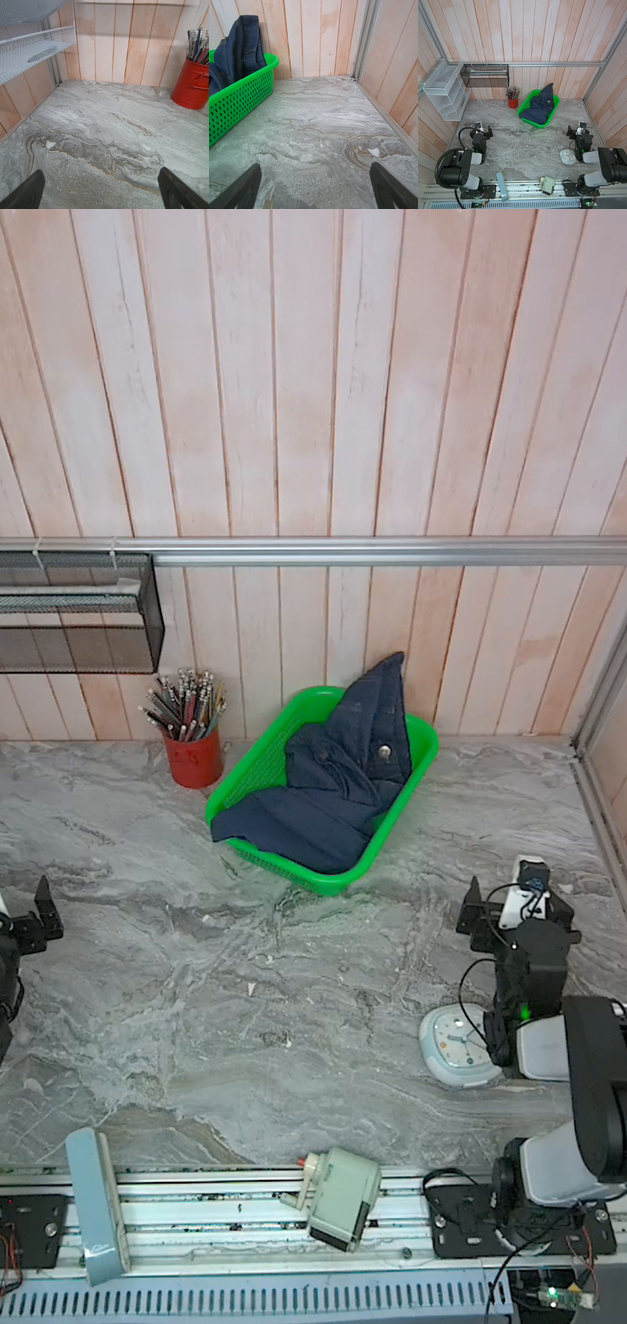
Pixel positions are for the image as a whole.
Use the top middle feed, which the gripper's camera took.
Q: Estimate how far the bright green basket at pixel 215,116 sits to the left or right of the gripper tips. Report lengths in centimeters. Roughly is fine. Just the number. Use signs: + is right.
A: -18
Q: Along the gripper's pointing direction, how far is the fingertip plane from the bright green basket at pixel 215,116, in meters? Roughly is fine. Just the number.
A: 0.12
